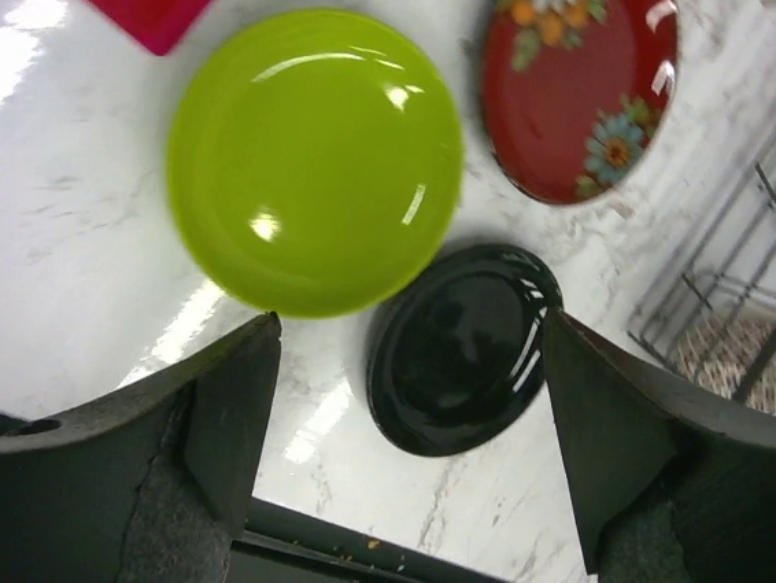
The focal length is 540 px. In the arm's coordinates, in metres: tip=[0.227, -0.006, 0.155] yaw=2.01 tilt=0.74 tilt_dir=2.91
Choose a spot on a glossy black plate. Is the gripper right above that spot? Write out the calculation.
Glossy black plate: at (455, 357)
Where the gripper would land: (272, 216)
Error right in the picture ≈ 0.113 m
Error up in the picture ≈ -0.112 m
Picture right, in the arm's axes = (cos(yaw), sin(yaw)) = (cos(2.01), sin(2.01)) = (-0.425, 0.905)
Picture up, in the arm's axes = (-sin(yaw), cos(yaw)) = (-0.905, -0.425)
Move = error right × picture right + error up × picture up = 0.113 × (-0.425, 0.905) + (-0.112) × (-0.905, -0.425) = (0.053, 0.150) m
Target = tip + move = (0.227, -0.006) + (0.053, 0.150) = (0.280, 0.144) m
Distance to move = √(0.053² + 0.150²) = 0.159 m
Lined up (within 0.02 m)? 0.159 ≥ 0.02, so no
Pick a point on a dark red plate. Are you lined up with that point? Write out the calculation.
Dark red plate: at (580, 41)
Where the gripper would land: (272, 216)
Error right in the picture ≈ 0.193 m
Error up in the picture ≈ 0.085 m
Picture right, in the arm's axes = (cos(yaw), sin(yaw)) = (cos(2.01), sin(2.01)) = (-0.425, 0.905)
Picture up, in the arm's axes = (-sin(yaw), cos(yaw)) = (-0.905, -0.425)
Move = error right × picture right + error up × picture up = 0.193 × (-0.425, 0.905) + 0.085 × (-0.905, -0.425) = (-0.159, 0.139) m
Target = tip + move = (0.227, -0.006) + (-0.159, 0.139) = (0.068, 0.133) m
Distance to move = √((-0.159)² + 0.139²) = 0.211 m
Lined up (within 0.02 m)? 0.211 ≥ 0.02, so no
